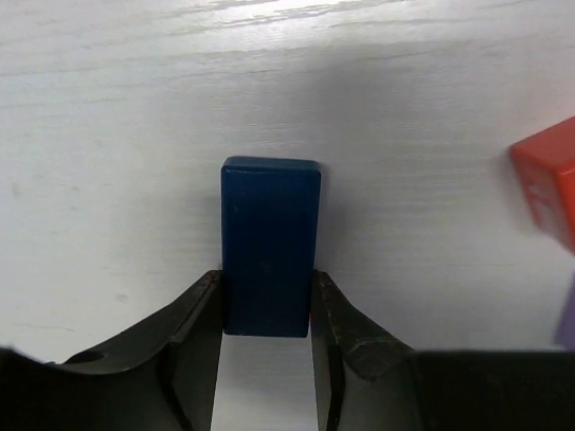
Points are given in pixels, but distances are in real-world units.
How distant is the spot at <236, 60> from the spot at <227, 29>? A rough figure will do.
~1 cm
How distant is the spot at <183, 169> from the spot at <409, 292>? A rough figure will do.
~9 cm
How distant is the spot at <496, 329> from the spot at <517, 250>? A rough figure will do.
~3 cm
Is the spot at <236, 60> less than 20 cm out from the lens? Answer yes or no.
Yes
